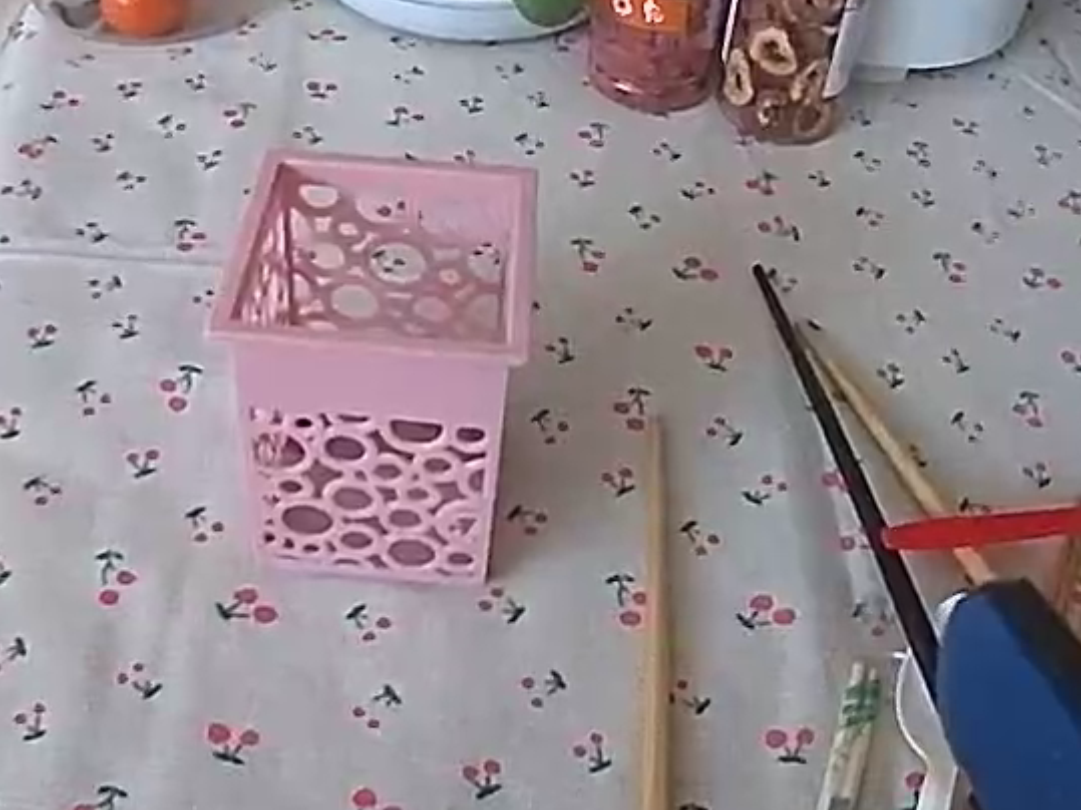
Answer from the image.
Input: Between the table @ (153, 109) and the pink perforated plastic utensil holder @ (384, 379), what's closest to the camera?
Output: pink perforated plastic utensil holder
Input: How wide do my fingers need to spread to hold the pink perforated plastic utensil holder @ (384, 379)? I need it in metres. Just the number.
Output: 0.068
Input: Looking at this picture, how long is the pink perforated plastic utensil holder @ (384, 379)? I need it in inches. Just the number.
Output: 4.6
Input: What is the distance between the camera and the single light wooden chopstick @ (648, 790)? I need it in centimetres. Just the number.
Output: 29.2
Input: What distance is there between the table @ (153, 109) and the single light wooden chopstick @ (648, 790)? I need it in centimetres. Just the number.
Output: 35.0
